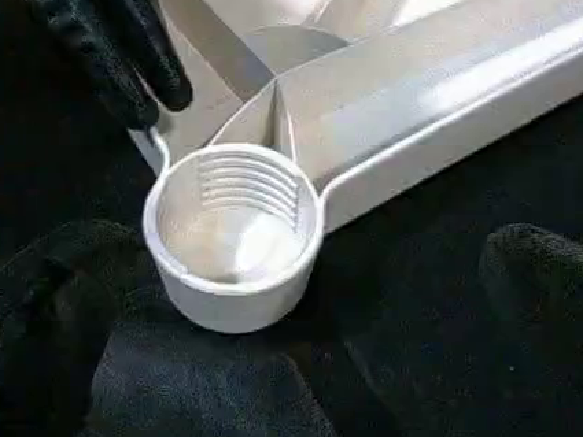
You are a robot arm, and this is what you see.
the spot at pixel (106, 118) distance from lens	25.2 centimetres.
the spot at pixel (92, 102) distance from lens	25.8 centimetres.
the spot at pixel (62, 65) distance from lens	27.1 centimetres.
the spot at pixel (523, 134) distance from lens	26.3 centimetres.
